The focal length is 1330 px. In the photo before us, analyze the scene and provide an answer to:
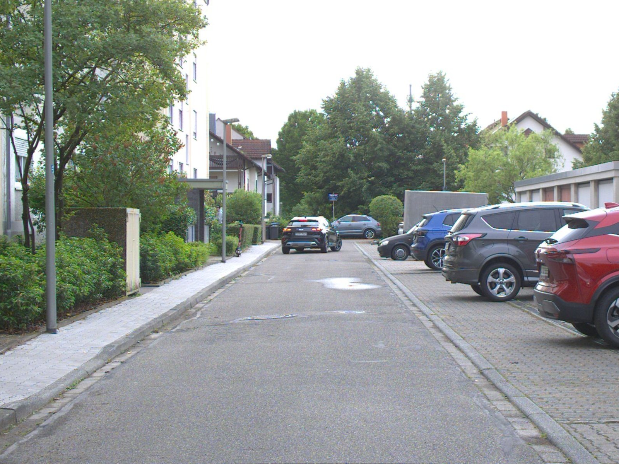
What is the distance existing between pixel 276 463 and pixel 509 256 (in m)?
15.4

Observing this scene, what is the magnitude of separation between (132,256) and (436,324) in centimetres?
665

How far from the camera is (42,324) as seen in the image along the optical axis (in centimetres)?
1610

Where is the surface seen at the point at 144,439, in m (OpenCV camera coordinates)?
(-1.13, 1.41, 9.09)

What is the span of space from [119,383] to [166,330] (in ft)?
19.3

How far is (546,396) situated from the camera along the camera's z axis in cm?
1091

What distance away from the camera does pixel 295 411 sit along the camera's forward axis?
394 inches

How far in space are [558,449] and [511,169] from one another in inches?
2505

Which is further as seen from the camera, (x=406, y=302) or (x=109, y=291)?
(x=406, y=302)

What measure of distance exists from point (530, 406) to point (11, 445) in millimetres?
3987

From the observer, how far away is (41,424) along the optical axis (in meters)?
9.77

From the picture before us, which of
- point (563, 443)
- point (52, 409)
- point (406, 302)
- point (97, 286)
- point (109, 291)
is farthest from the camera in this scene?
point (406, 302)

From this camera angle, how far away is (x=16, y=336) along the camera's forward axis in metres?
14.9

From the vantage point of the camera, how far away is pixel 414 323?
18.1 meters

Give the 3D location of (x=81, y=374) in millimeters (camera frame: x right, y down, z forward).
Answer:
(-2158, 1338, 12594)

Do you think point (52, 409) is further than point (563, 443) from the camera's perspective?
Yes

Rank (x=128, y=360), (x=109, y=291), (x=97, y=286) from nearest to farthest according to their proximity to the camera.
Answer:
1. (x=128, y=360)
2. (x=97, y=286)
3. (x=109, y=291)

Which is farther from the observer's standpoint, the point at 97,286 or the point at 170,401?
the point at 97,286

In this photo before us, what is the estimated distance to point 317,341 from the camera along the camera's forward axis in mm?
15374

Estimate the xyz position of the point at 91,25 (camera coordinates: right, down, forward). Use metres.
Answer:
(-3.17, -2.99, 19.32)

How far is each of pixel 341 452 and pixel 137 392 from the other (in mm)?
3613

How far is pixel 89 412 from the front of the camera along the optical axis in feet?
33.9

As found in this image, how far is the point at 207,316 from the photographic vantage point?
20233 mm
